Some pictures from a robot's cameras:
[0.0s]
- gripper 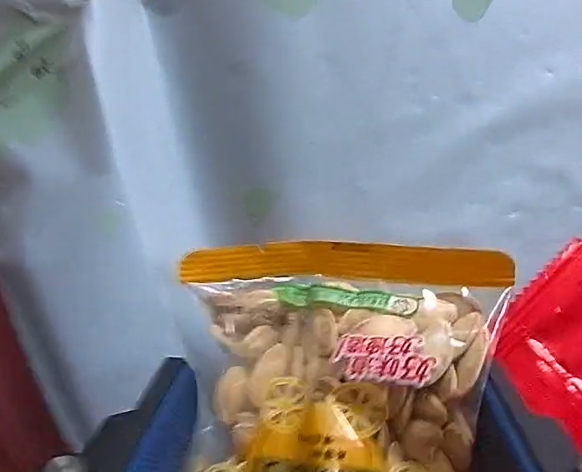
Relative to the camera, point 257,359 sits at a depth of four inches.
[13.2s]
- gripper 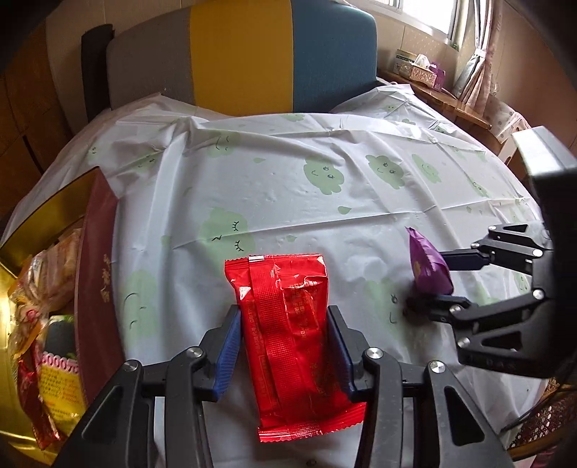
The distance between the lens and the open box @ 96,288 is four inches.
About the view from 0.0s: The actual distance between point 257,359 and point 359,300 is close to one inch.
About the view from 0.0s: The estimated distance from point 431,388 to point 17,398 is four inches.
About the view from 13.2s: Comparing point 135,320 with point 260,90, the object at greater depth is point 260,90.
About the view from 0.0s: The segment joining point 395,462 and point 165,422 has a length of two inches.
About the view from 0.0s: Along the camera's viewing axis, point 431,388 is four inches out.
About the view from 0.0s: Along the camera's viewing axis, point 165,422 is four inches out.
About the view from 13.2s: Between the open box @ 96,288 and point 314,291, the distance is six inches.
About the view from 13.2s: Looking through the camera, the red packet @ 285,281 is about five inches away.
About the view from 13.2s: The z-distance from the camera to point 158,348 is five inches.
